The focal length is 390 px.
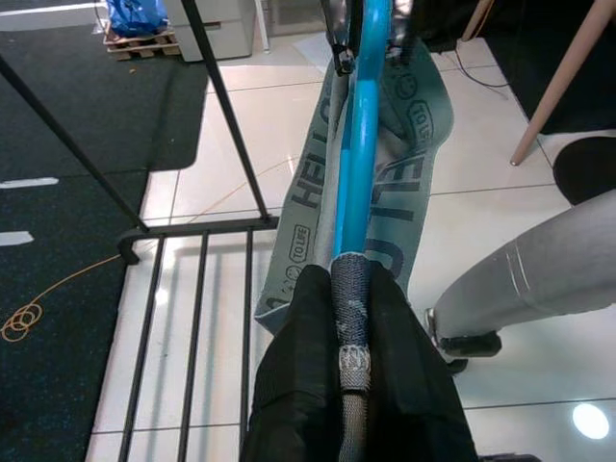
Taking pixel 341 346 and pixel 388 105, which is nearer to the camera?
pixel 341 346

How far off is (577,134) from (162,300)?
1287 mm

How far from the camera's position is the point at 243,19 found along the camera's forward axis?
139.6 cm

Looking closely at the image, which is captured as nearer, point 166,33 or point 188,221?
point 188,221

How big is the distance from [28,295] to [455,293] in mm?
988

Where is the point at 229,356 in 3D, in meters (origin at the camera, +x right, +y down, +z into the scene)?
(-0.173, 0.280, 0.858)

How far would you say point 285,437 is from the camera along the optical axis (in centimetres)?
6.9

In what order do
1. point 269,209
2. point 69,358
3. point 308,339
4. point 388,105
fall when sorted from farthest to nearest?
point 269,209, point 69,358, point 388,105, point 308,339

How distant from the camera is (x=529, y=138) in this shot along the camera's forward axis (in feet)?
3.50

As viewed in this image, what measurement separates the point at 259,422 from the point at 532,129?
3.914 feet

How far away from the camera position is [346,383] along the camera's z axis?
0.227 ft

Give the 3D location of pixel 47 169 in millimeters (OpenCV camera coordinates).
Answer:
(-788, -179, 1179)

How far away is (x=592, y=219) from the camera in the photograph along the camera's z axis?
34.8 cm

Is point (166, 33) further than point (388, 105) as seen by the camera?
Yes

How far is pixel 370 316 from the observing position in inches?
3.05

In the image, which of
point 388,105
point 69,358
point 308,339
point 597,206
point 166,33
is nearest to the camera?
point 308,339

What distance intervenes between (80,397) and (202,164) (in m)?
0.68

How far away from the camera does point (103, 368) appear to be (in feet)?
2.79

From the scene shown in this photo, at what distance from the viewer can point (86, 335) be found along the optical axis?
889 mm

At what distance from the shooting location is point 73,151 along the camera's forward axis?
75.8 cm

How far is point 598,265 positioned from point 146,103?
1.36 meters

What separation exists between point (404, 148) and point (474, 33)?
1.56m

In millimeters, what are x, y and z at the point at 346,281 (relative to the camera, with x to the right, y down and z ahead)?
(8, 11, 83)
